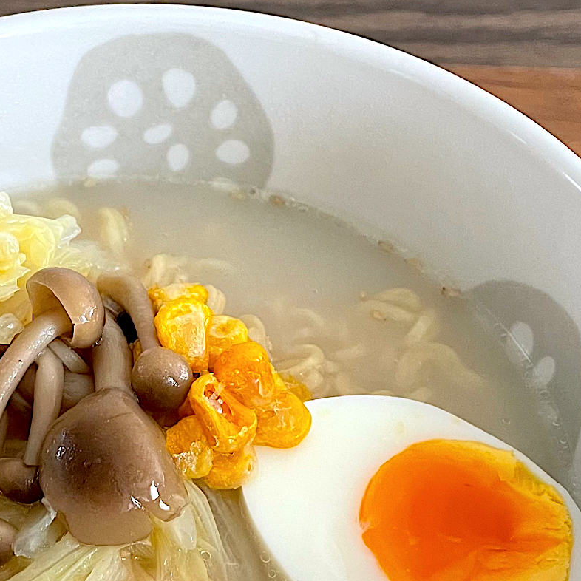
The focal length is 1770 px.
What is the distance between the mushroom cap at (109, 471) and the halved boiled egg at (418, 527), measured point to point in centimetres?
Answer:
They're about 4.9 cm apart.
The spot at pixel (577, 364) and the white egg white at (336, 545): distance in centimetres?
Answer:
Best guess: 5.3 cm.
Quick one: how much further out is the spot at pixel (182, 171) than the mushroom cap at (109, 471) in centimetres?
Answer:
Just about 6.9 cm.
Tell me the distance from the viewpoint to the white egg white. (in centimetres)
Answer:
That's 27.4 cm.
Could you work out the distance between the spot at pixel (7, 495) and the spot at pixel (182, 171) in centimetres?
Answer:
Close to 8.5 cm.
